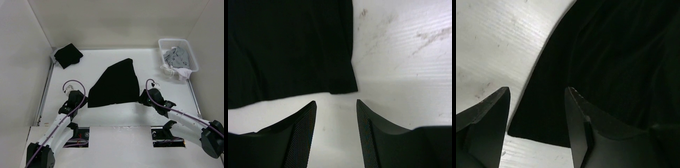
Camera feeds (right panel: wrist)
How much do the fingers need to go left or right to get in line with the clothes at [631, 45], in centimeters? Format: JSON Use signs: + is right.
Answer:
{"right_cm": 10.9}
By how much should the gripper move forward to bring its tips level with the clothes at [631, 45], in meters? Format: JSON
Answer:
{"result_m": 0.093}
